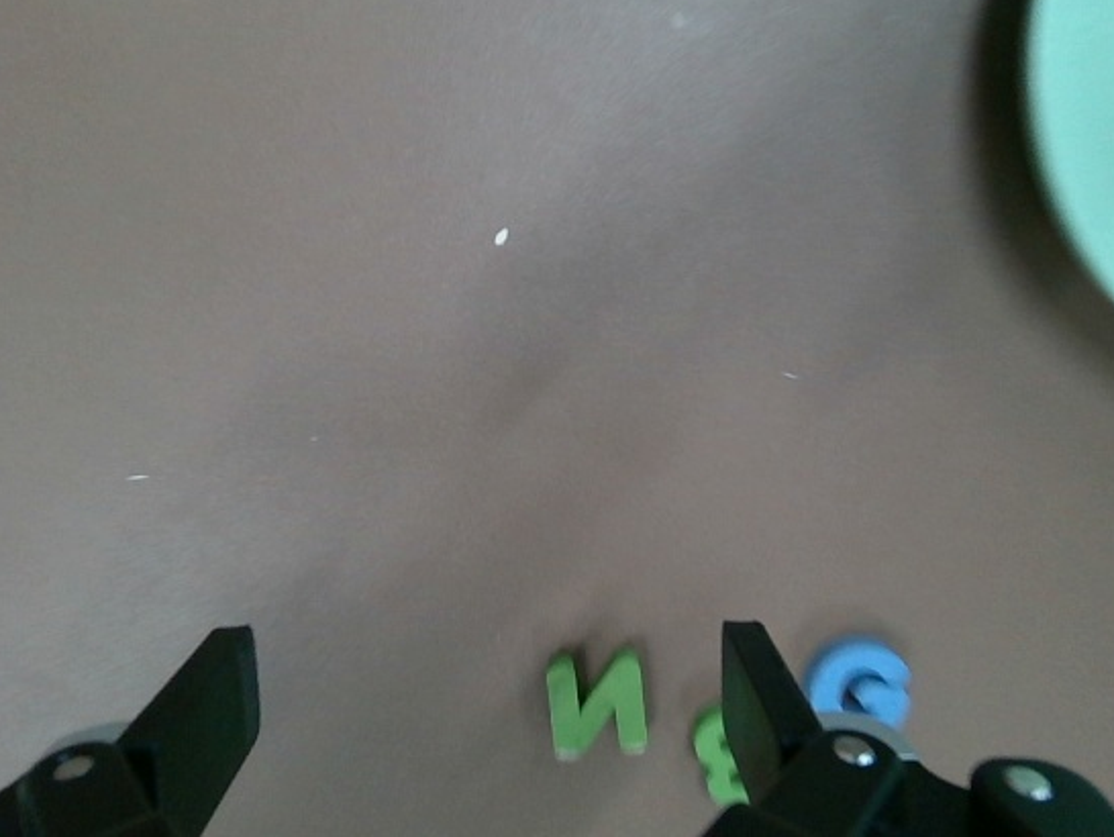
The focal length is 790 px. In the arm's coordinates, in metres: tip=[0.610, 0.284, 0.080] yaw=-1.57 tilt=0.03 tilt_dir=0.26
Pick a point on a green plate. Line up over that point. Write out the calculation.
Green plate: pixel (1110, 1)
Spot straight below the gripper: (505, 518)
Error right in the picture ≈ 0.180 m
Error up in the picture ≈ 0.153 m
Picture right, in the arm's axes = (cos(yaw), sin(yaw)) = (cos(-1.57), sin(-1.57)) = (0.001, -1.000)
Picture up, in the arm's axes = (-sin(yaw), cos(yaw)) = (1.000, 0.001)
Move = error right × picture right + error up × picture up = 0.180 × (0.001, -1.000) + 0.153 × (1.000, 0.001) = (0.153, -0.180) m
Target = tip + move = (0.610, 0.284) + (0.153, -0.180) = (0.763, 0.104) m
Length of the move = √(0.153² + (-0.180)²) = 0.236 m
Lined up before the move (within 0.02 m)? 0.236 ≥ 0.02, so no
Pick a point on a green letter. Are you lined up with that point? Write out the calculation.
Green letter: pixel (580, 719)
Spot straight below the gripper: (505, 518)
Error right in the picture ≈ 0.023 m
Error up in the picture ≈ -0.065 m
Picture right, in the arm's axes = (cos(yaw), sin(yaw)) = (cos(-1.57), sin(-1.57)) = (0.001, -1.000)
Picture up, in the arm's axes = (-sin(yaw), cos(yaw)) = (1.000, 0.001)
Move = error right × picture right + error up × picture up = 0.023 × (0.001, -1.000) + (-0.065) × (1.000, 0.001) = (-0.065, -0.023) m
Target = tip + move = (0.610, 0.284) + (-0.065, -0.023) = (0.545, 0.261) m
Length of the move = √((-0.065)² + (-0.023)²) = 0.069 m
Lined up (within 0.02 m)? 0.069 ≥ 0.02, so no
